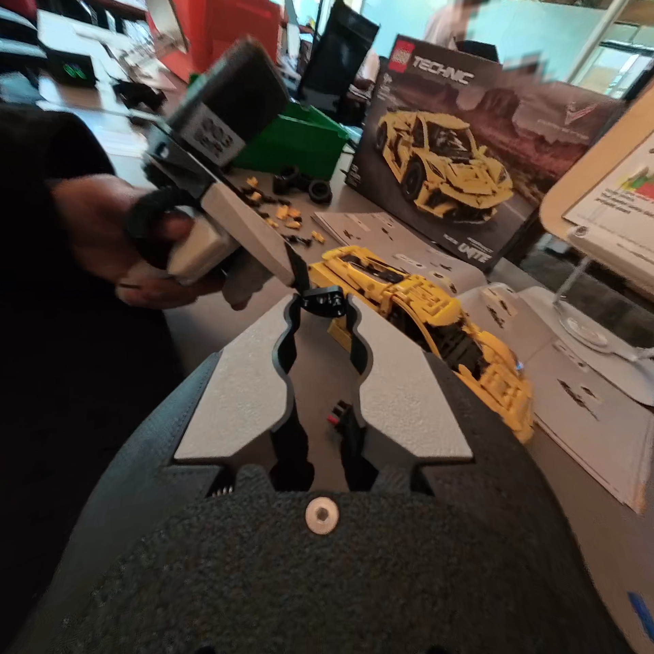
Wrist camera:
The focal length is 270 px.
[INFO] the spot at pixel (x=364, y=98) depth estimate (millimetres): 2254
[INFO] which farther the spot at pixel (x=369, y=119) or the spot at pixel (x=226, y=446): spot at pixel (x=369, y=119)
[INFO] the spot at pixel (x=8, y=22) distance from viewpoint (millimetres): 854
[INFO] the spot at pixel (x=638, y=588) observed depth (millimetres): 198
